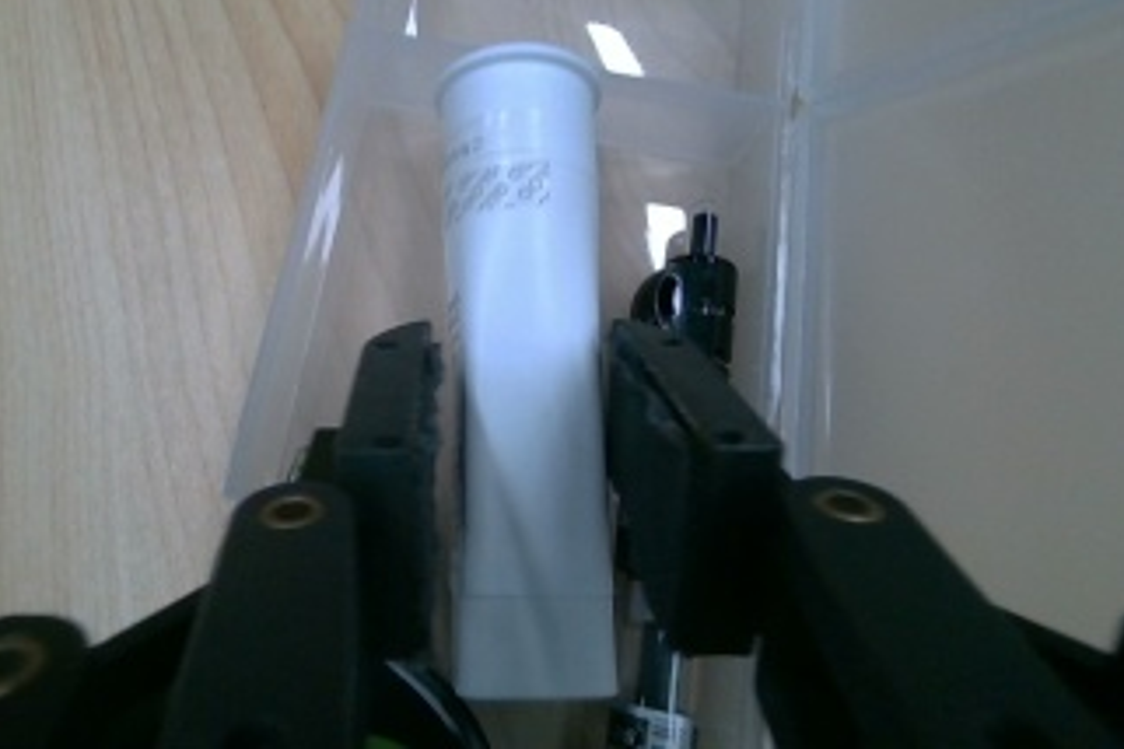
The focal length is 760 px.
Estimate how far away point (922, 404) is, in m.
0.13
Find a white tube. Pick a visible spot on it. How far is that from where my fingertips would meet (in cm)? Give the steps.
Where the fingertips would meet: pixel (517, 373), depth ≈ 11.2 cm
White tube: pixel (516, 92), depth ≈ 9.0 cm
Forward = object depth - fingertip depth = 9.0 - 11.2 = -2.2 cm
Right of the fingertips ≈ -0.2 cm
Down from the fingertips ≈ -3.4 cm
Total distance = sqrt(forward^2 + right^2 + down^2) = sqrt((-2.2)^2 + (-0.2)^2 + (-3.4)^2) = 4.1 cm
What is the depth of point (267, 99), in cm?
13.9
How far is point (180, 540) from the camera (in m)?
0.12
